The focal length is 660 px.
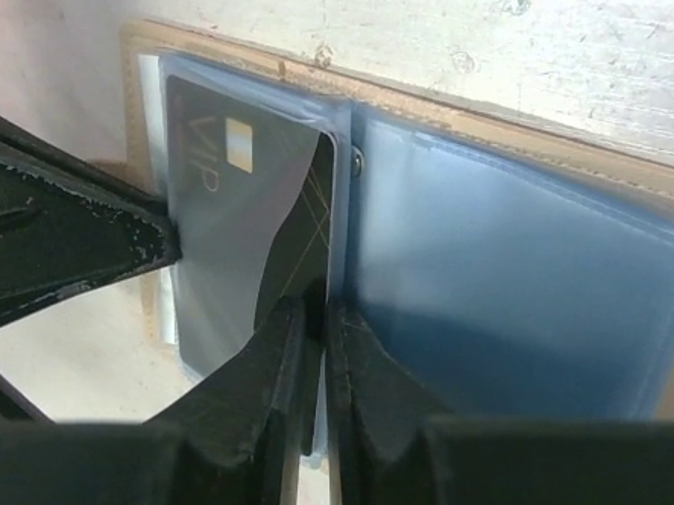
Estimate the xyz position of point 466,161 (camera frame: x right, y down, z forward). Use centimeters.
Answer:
(2.3, -1.6, 11.6)

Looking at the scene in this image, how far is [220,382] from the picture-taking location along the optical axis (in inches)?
3.70

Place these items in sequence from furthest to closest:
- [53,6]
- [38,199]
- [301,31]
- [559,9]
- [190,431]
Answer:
1. [53,6]
2. [38,199]
3. [301,31]
4. [559,9]
5. [190,431]

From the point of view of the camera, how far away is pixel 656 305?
0.102 metres

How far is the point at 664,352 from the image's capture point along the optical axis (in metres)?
0.104

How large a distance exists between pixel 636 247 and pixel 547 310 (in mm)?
20

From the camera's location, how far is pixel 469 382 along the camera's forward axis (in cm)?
13.2

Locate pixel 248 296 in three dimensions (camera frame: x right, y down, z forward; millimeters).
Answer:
(-23, 11, 169)

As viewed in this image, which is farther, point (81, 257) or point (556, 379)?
point (81, 257)

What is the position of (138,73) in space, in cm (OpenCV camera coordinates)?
(-5.4, -4.9, 17.7)

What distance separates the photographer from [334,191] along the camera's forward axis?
13.6cm

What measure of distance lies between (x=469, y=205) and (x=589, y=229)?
2.2 cm

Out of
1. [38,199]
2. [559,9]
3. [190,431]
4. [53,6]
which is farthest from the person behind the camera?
[53,6]

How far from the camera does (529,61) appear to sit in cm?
10.6

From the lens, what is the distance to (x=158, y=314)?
21.5 cm

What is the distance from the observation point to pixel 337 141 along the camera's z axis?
131 millimetres

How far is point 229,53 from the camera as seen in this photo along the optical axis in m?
0.150

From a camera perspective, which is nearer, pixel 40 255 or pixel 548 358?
pixel 548 358

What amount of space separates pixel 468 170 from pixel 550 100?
1.8 centimetres

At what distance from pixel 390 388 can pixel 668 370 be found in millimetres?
48

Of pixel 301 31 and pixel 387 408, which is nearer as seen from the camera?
pixel 387 408

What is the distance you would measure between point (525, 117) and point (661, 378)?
0.047m
